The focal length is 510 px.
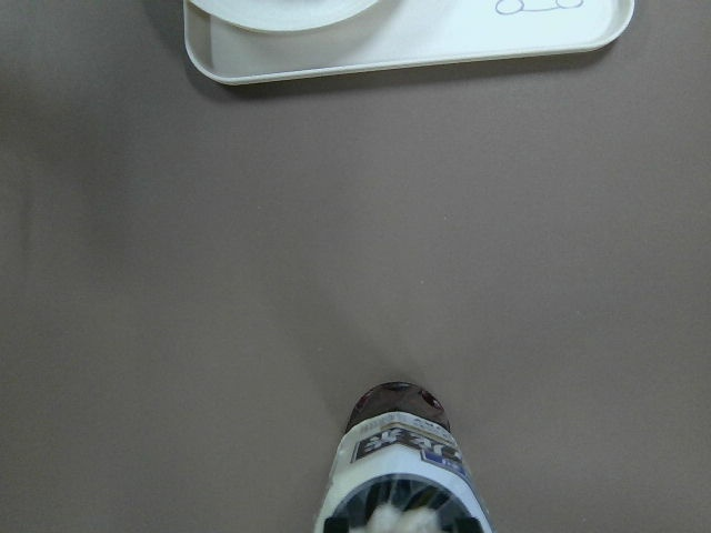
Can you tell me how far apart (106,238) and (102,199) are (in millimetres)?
28

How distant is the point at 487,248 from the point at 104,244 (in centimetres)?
26.8

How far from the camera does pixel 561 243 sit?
345 millimetres

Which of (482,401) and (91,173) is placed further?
(91,173)

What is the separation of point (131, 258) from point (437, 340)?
22.1 cm

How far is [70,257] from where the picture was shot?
366 millimetres

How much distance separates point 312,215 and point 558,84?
0.192 m

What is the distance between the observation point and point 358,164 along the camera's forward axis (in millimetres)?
359

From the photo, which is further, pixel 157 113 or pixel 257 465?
pixel 157 113

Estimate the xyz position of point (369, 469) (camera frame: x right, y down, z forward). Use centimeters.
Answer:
(0.5, 7.7, 19.3)

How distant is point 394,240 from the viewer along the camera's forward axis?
0.352 metres

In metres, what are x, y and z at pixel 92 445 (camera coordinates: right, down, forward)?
(-0.182, 0.125, 0.353)

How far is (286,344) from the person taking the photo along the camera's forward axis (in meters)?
0.351

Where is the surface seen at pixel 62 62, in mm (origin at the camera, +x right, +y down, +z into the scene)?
(-218, -150, 379)

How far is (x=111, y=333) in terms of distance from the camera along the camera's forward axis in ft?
1.178

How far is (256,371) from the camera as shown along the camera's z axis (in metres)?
0.350

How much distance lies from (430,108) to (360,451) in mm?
240

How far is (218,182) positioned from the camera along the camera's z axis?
0.364 metres

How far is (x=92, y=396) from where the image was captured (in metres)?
0.356

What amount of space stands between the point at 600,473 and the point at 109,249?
0.365m
